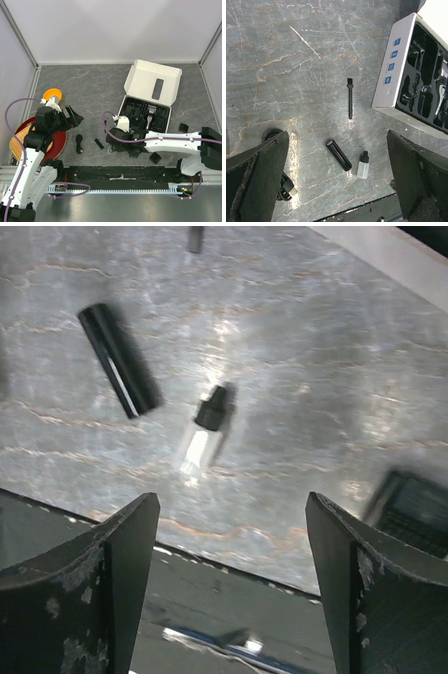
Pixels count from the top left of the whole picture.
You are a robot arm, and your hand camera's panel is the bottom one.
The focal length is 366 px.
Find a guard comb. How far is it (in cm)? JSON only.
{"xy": [421, 514], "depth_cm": 19.5}
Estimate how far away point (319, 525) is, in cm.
12.9
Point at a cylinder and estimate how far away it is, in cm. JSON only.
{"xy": [117, 357], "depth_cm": 20.4}
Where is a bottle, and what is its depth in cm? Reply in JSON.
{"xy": [202, 433], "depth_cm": 20.3}
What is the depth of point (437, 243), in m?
0.17
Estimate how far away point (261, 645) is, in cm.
25.1
